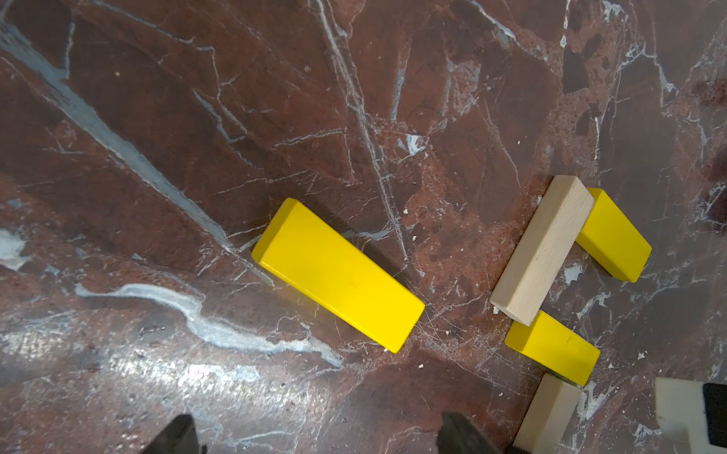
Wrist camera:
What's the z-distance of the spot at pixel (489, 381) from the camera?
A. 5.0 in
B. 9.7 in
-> B
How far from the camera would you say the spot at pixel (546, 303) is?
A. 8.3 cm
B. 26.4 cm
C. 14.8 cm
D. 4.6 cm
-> B
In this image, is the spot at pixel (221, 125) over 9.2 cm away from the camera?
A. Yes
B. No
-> A
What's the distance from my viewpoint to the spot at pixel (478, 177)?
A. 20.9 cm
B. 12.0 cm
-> A
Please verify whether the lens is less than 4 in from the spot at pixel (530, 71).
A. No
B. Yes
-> A
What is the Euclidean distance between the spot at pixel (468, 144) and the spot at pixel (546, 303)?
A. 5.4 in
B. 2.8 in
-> A
